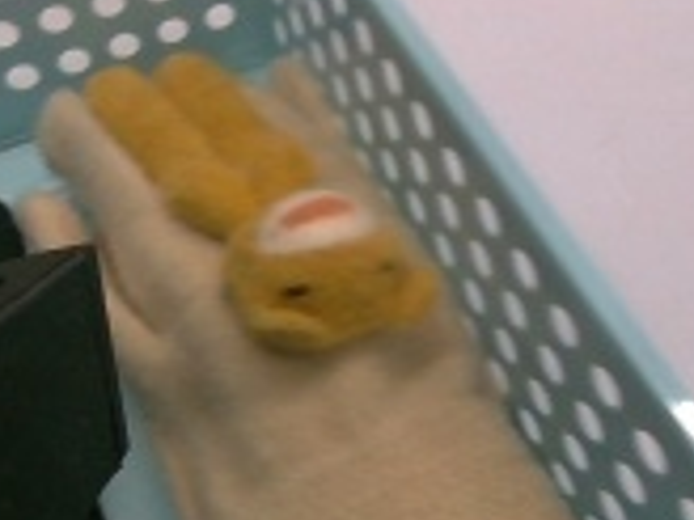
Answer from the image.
Distance of the blue basket at <628, 412> from the lens?
[A] 9.5 inches [B] 6.5 inches
B
The blue basket at <628, 412> to point <99, 124>, how far?
[A] 6.5 inches [B] 11.0 inches
A
From where the camera stands, is point <658, 99> or point <171, 479> closer?
[A] point <658, 99> [B] point <171, 479>
B
What's the depth to point <57, 90>?
[A] 6.5 inches [B] 10.7 inches
B
